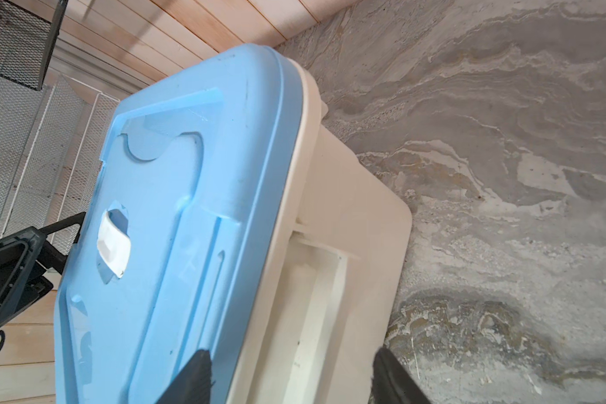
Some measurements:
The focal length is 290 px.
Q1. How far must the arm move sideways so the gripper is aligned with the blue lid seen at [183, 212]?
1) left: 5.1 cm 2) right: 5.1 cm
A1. 1)

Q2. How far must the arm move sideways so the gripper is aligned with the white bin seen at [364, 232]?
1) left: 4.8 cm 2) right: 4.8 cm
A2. 2)

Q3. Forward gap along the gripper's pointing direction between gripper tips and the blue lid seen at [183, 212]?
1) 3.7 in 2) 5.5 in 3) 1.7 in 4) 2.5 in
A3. 4)

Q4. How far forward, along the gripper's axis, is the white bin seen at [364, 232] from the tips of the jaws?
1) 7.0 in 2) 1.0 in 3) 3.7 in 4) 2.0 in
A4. 3)

